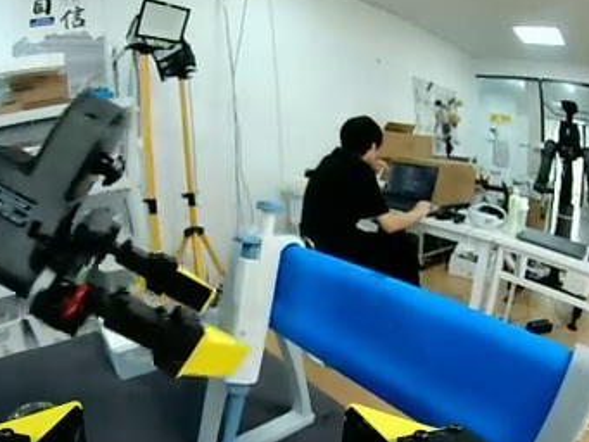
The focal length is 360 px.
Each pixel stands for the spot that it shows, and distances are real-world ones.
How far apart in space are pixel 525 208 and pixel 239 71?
2.092 meters

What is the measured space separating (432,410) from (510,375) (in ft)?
0.161

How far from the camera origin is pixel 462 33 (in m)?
4.011

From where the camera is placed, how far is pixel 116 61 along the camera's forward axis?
1.951 m

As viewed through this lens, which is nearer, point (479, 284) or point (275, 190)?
point (479, 284)

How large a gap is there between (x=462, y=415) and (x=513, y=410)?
0.098 feet

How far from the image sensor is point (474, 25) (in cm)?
358.1

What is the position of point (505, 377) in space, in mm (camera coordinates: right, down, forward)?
(108, 69, 146)

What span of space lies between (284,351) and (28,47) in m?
2.322

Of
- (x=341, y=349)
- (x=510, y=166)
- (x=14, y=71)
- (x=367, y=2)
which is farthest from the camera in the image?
(x=510, y=166)

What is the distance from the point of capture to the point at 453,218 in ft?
5.689

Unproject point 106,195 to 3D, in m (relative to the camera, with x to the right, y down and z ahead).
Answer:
(-1.135, -0.184, 2.022)

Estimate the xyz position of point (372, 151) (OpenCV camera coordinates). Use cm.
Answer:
(38.6, -34.5, 174.2)

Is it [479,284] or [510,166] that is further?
[510,166]

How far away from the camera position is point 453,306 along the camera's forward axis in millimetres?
181

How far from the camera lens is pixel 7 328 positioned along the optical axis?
1384 millimetres

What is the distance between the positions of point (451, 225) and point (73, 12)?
8.138 feet

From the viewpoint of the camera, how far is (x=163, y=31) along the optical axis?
1.511 metres

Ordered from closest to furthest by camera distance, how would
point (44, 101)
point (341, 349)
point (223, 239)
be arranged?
point (341, 349) → point (44, 101) → point (223, 239)

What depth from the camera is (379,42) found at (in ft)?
11.548

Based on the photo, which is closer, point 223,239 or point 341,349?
point 341,349

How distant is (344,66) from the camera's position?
10.659 feet

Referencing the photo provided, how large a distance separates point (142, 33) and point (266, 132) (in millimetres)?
1456
